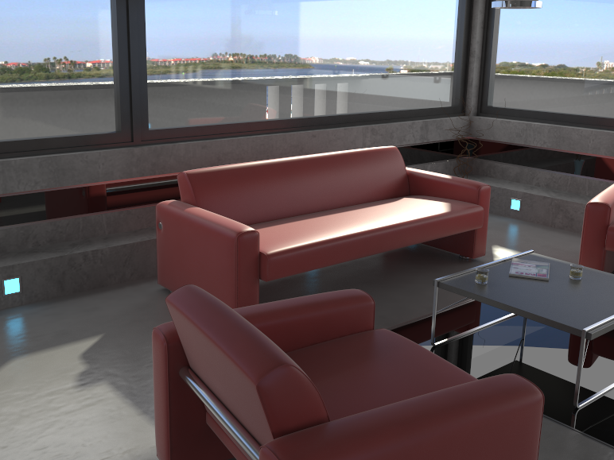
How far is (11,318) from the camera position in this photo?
4.60 meters

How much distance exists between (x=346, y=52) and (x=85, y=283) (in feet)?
11.3

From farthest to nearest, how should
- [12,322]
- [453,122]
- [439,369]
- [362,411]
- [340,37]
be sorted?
[453,122] → [340,37] → [12,322] → [439,369] → [362,411]

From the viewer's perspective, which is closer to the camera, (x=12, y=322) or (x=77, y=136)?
(x=12, y=322)

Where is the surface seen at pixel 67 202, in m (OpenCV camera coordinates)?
(-1.80, -0.21, 5.21)

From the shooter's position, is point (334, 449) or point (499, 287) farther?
point (499, 287)

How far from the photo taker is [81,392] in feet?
12.1

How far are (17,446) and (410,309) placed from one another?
2.72 m

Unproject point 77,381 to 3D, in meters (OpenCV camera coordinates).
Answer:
(-1.24, 0.82, 3.79)

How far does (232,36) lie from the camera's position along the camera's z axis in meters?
6.02

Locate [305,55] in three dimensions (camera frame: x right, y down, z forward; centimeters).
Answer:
(-1, -165, 659)

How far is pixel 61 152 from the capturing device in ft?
17.0

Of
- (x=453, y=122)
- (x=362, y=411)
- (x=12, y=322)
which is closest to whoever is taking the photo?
(x=362, y=411)

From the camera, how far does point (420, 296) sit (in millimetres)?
5194

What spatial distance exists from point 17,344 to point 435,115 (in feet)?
17.2

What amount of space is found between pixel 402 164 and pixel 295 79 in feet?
4.23

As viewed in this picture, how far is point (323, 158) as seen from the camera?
5.79 metres

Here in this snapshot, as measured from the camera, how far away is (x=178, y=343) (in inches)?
111

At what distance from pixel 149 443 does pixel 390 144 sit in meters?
4.82

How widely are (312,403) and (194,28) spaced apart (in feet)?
14.1

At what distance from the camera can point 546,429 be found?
11.4 ft

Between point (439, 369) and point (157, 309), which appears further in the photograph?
point (157, 309)

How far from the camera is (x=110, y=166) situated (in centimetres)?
538
